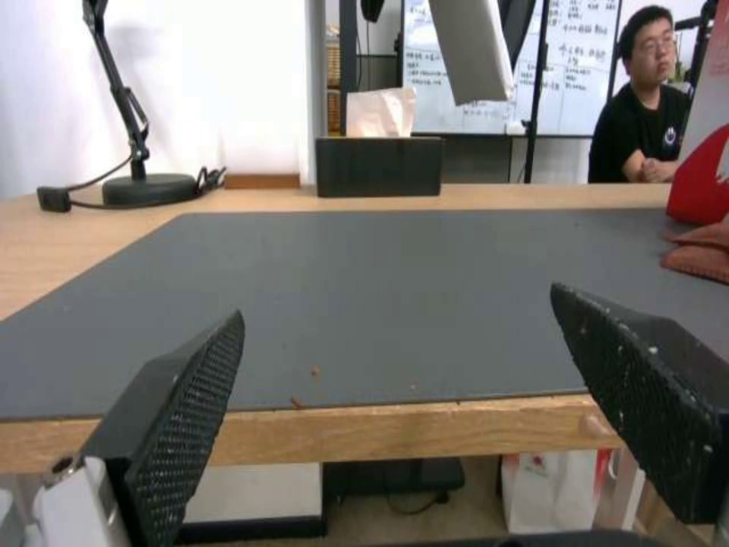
**Question:** nearer the camera? the surface at (243, 407) or the surface at (89, 355)
Format: JSON
**Answer:** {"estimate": "surface at (243, 407)"}

**Question:** What's the spatial distance between the surface at (243, 407) and the surface at (253, 440), in inches? Format: JSON
**Answer:** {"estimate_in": 0.6}

**Question:** Of the surface at (253, 440) and the surface at (255, 285), is the latter farther from the camera? Format: JSON
**Answer:** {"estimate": true}

**Question:** Tell me how far into the scene the surface at (330, 236) sits, measured from the camera. (Unit: inches) Format: JSON
**Answer:** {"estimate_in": 18.5}

**Question:** How much extra distance from the camera does the surface at (370, 261) have compared with the surface at (490, 345), in inches? Format: JSON
**Answer:** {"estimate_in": 5.4}

